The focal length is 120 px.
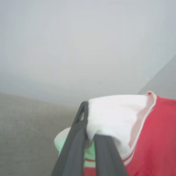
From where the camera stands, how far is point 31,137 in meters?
0.225

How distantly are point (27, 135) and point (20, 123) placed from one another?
0.030m

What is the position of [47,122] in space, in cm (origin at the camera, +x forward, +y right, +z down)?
(26.8, -9.0, 7.5)

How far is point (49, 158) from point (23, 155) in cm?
4.2

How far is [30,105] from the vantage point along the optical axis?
0.281 metres

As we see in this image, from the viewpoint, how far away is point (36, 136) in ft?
0.762

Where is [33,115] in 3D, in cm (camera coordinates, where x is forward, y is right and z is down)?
(26.4, -11.9, 5.9)

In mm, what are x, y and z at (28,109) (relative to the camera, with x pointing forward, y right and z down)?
(270, -133, 48)

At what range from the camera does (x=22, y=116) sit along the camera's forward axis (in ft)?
0.824

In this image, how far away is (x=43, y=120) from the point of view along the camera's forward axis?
0.266 meters

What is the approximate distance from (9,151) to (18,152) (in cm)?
1.4

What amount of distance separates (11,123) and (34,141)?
5.6 centimetres

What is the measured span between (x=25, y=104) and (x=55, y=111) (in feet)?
0.235

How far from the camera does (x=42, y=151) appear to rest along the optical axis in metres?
0.216

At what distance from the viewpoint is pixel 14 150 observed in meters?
0.196

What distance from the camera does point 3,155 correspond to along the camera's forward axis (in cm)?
18.4

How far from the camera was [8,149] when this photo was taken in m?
0.193
